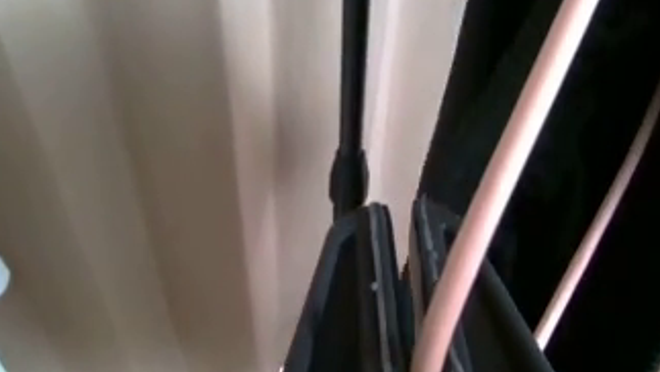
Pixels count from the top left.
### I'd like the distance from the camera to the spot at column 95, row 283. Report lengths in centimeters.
78.8 cm

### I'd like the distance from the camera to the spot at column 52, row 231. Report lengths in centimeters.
73.6 cm

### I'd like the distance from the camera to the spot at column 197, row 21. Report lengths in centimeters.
69.8 cm

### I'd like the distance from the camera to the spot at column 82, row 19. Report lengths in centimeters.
67.1 cm

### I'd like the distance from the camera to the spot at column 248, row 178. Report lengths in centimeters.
86.4 cm

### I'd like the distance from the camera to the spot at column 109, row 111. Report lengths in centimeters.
75.2 cm

